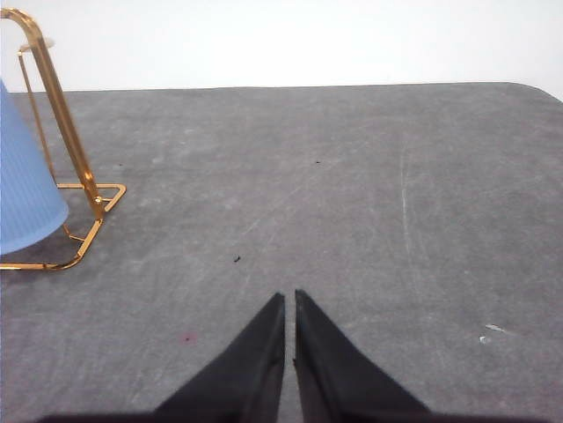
Which one is deeper in the image, the point at (448,145) or the point at (535,196)?
The point at (448,145) is further.
Is the point at (119,144) out past 70 cm from the camera?
Nope
The point at (78,39) is how far from the camera? Roughly is fine.
Looks like 65 cm.
Depth of the point at (270,158) from the viewer? Roughly is fine.
Estimated at 46 cm.
Distance of the point at (209,163) from camera < 19 cm?
Nope
I want to know how far the point at (550,139) is from the camera. Roughly is fine.
It's roughly 48 cm from the lens.
How far apart, point to point, are the point at (550,139) and the point at (270,158)? Roughly is fine.
I get 34 cm.
